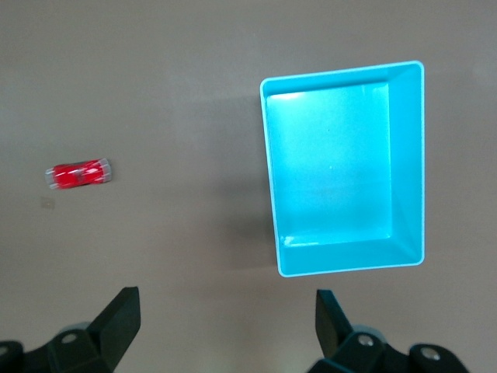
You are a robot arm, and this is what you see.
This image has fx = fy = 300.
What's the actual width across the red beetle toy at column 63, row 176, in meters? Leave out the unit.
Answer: 0.041
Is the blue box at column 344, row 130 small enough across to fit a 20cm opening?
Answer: no
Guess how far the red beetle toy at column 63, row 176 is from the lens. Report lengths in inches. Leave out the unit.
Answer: 21.9
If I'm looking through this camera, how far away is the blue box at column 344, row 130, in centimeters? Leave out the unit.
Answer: 55.2
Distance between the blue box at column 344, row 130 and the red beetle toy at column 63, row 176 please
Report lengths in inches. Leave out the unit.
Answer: 20.8
